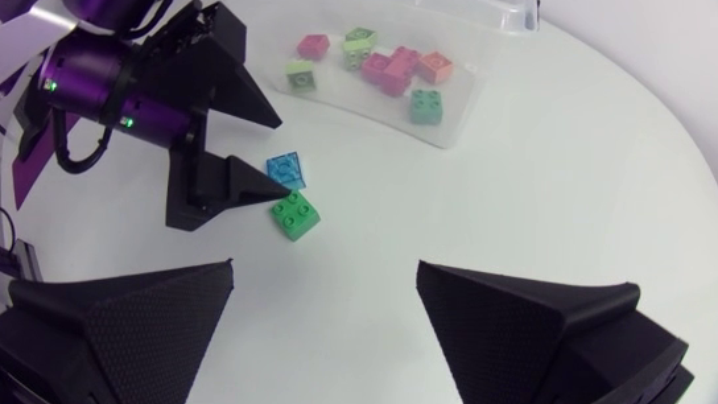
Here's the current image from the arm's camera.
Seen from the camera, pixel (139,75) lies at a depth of 13.8cm.
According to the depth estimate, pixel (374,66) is 23.6cm from the camera.
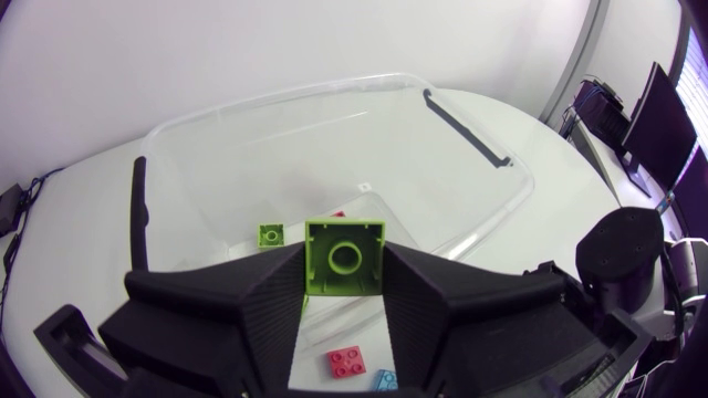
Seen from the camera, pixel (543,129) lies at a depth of 61.3cm.
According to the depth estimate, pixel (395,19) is 46.3cm from the camera.
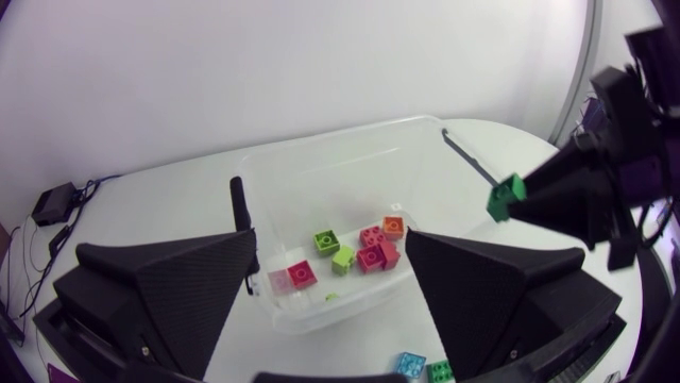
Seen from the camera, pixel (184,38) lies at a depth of 36.3cm.
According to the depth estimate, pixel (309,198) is 31.4cm from the camera.
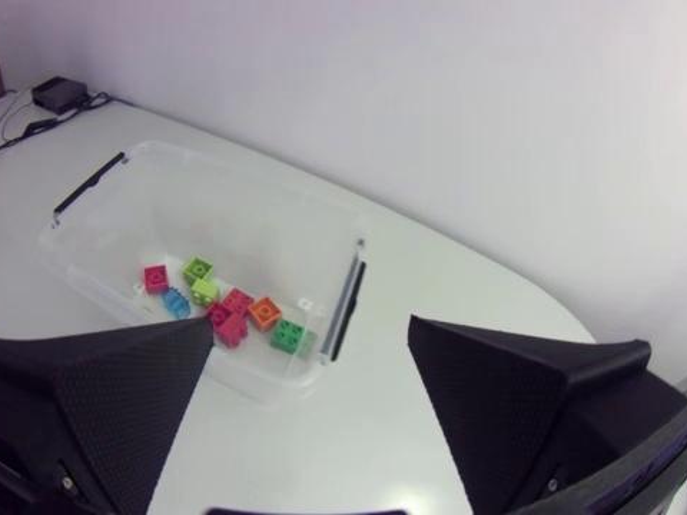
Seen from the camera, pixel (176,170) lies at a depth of 32.4cm.
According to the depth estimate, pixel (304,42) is 44.7cm from the camera.
